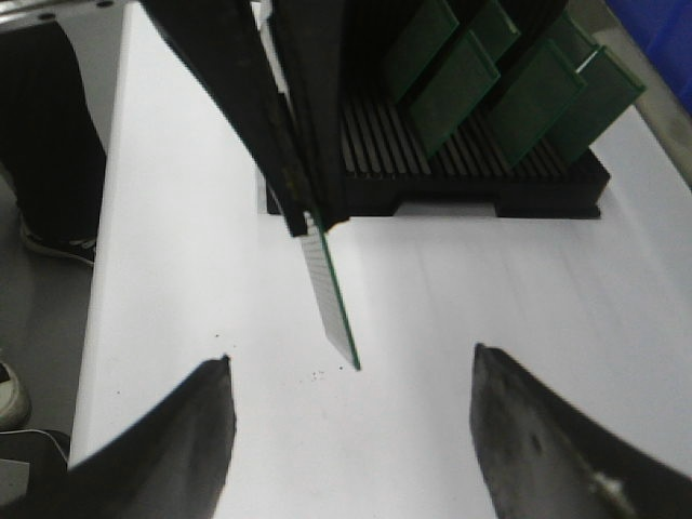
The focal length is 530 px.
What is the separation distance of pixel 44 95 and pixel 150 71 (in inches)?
20.66

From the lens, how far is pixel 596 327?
1.233 ft

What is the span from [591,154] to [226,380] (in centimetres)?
40.2

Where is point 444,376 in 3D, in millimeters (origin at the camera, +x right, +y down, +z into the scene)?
(63, 80, 330)

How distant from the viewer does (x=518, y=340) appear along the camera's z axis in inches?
14.04

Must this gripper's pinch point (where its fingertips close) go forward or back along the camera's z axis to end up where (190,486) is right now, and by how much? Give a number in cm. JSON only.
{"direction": "back", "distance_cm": 2.9}

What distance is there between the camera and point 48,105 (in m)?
0.858

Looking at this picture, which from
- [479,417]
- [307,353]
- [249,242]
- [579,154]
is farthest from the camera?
[579,154]

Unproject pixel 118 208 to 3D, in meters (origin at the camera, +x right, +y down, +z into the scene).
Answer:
(-0.147, -0.026, 0.350)

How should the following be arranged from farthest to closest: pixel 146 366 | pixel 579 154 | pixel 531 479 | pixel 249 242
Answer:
pixel 579 154 → pixel 249 242 → pixel 146 366 → pixel 531 479

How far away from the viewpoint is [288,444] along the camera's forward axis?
287 millimetres

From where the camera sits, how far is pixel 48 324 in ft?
3.767

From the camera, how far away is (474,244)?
0.396m

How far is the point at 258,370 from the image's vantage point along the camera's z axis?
30.7 cm

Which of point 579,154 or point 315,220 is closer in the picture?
point 315,220

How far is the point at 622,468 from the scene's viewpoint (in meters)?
0.070

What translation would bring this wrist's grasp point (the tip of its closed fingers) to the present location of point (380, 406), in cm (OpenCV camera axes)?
(1.9, 6.0, 19.4)

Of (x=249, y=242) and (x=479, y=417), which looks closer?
(x=479, y=417)

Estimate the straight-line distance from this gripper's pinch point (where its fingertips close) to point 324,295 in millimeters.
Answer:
63

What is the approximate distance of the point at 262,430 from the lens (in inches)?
11.38

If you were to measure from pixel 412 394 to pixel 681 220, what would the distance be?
1.004ft

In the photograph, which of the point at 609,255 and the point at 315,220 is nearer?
the point at 315,220

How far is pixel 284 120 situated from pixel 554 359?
28.8cm

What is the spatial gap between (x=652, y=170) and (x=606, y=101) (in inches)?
5.51

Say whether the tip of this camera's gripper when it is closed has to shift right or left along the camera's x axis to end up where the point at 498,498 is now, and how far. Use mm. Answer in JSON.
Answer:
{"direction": "right", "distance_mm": 26}

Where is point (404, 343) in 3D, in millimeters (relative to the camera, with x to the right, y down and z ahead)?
(39, 61, 338)

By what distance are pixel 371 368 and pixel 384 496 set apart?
71 mm
